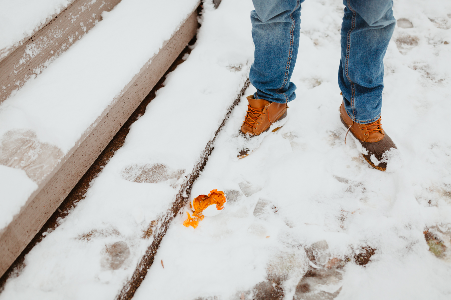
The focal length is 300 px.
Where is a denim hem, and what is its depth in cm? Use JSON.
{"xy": [269, 99], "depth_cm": 110.9}
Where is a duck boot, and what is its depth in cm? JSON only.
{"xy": [370, 140], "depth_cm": 108.3}
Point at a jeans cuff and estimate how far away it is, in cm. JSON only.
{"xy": [362, 121], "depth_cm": 106.1}
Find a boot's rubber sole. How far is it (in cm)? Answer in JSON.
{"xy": [362, 154], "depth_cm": 111.3}
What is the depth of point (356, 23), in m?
0.885
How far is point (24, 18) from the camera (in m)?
0.923
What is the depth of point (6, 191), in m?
0.805
